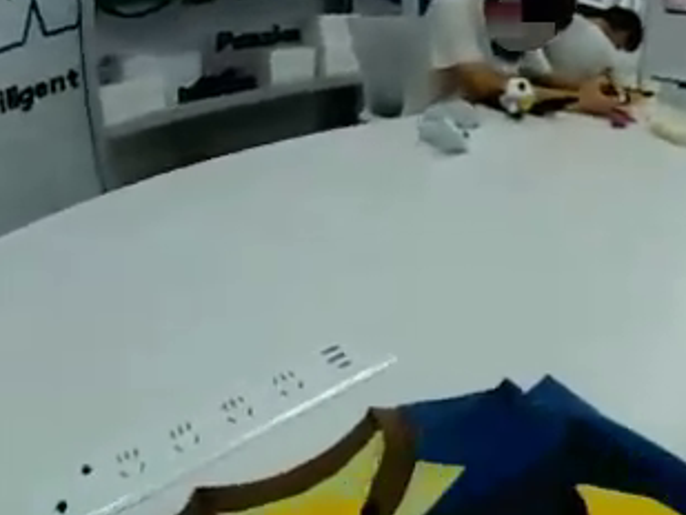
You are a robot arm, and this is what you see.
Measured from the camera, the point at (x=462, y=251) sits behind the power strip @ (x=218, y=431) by one hundred seventy-five millimetres.
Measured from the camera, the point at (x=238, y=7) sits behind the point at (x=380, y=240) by one thousand seven hundred eighty-eight millimetres.
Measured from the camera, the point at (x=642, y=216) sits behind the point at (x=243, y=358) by one hundred sixty-seven millimetres.
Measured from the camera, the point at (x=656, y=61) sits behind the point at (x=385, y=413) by three thousand five hundred forty-eight millimetres.
